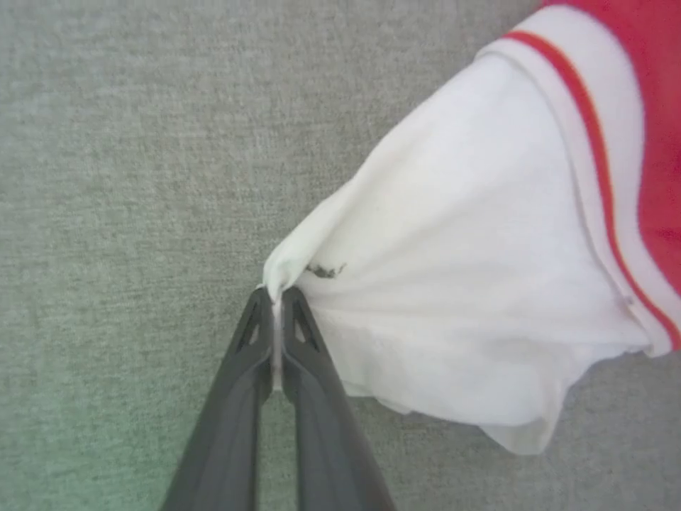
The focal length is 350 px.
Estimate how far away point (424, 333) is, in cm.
9.5
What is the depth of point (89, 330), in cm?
8.5
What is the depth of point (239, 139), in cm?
9.0
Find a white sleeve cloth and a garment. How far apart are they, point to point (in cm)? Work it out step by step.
White sleeve cloth: pixel (454, 282), depth ~ 9.5 cm
Garment: pixel (489, 263), depth ~ 9.6 cm
Offset across the image ~ 1.1 cm
Depth offset = 9.6 - 9.5 = 0.1 cm
Distance = sqrt(offset across the image**2 + depth offset**2) = sqrt(1.1**2 + 0.1**2) = 1.1 cm
